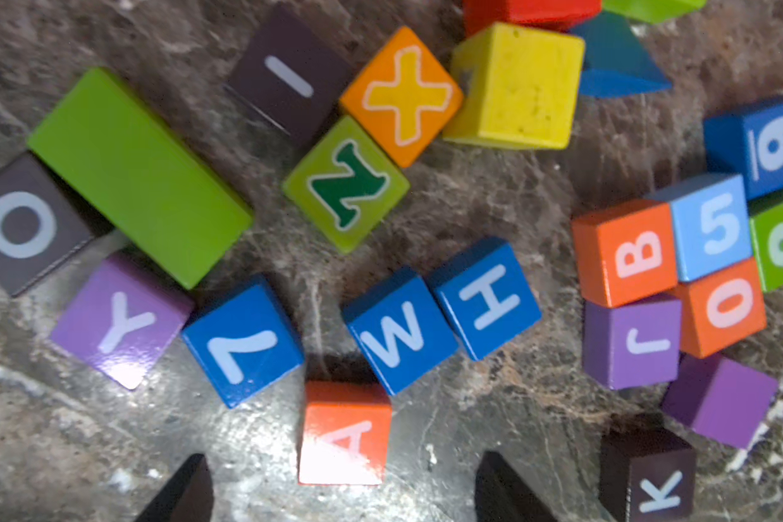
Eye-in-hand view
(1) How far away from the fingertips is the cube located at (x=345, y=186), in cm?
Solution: 7.2 cm
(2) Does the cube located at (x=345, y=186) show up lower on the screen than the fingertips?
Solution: no
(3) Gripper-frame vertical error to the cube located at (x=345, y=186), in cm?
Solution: 4.2 cm up
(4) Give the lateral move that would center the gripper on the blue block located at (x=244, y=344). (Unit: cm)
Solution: 3.1 cm to the left
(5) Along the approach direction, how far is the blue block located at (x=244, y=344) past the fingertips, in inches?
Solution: 1.7 in
